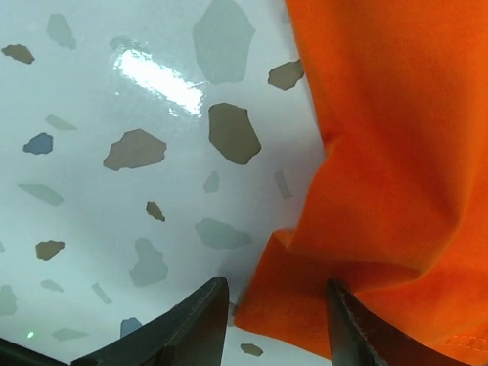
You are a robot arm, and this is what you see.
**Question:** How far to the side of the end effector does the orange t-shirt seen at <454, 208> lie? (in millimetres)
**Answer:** To line the gripper up with the orange t-shirt seen at <454, 208>, it needs to move 62 millimetres to the right.

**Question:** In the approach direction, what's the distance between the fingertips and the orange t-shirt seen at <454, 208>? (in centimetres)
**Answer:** Projected onto the approach axis, the distance from the fingertips to the orange t-shirt seen at <454, 208> comes to 0.9 centimetres.

